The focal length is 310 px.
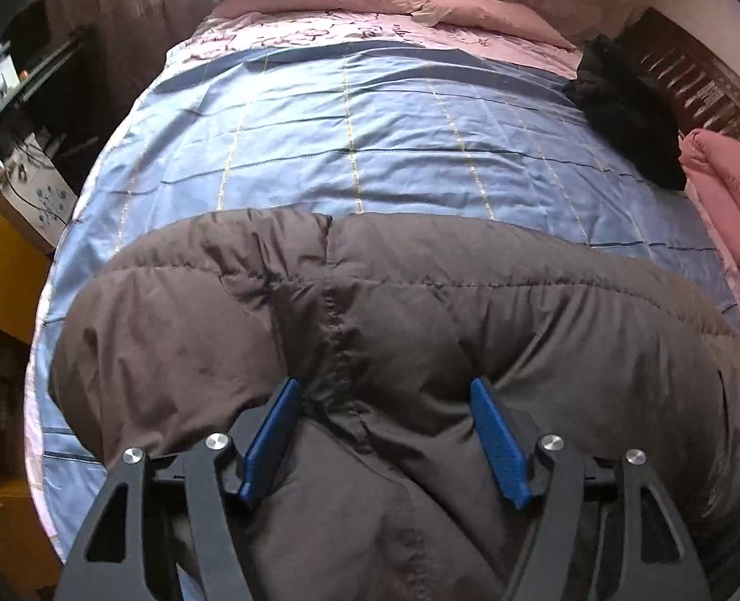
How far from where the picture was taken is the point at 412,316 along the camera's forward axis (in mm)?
119

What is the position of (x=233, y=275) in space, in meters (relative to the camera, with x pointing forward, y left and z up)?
(0.132, 0.063, 0.011)

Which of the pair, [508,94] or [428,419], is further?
[508,94]

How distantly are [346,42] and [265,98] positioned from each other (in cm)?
25.5

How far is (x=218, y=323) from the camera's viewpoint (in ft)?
0.394

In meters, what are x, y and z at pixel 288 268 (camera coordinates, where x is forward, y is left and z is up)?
(0.131, 0.035, 0.014)

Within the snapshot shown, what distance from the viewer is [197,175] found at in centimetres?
30.0

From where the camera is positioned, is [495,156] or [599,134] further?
[599,134]

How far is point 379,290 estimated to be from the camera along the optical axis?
12.4cm

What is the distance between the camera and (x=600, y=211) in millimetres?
357

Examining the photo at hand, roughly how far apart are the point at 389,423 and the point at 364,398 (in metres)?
0.014

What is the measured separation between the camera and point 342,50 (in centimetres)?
45.5

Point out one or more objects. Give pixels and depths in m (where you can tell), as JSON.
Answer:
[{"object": "glossy blue striped satin cover", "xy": [383, 126], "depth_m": 0.361}, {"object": "black garment", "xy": [629, 112]}, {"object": "dark carved wooden headboard", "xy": [704, 87]}, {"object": "pink floral quilt", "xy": [340, 28]}, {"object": "yellow wooden cabinet", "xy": [4, 263]}]

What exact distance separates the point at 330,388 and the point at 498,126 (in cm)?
47.3

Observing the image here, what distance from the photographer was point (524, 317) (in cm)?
12.3

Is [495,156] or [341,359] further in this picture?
[495,156]

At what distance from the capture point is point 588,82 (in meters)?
0.422

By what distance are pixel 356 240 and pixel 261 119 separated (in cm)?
33.5
